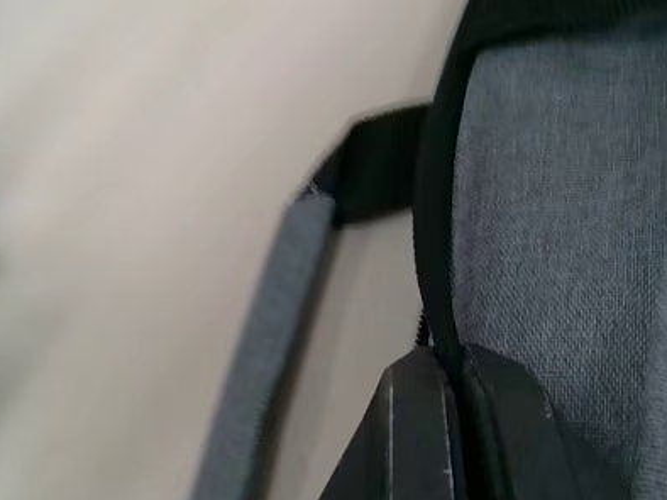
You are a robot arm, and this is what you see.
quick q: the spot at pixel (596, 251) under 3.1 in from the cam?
no

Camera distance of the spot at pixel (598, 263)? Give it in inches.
4.0 in

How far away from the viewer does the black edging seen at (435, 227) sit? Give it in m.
0.116 m

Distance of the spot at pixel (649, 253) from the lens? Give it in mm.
98 mm

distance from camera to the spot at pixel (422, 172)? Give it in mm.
126 mm

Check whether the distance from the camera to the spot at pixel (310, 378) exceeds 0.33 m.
no

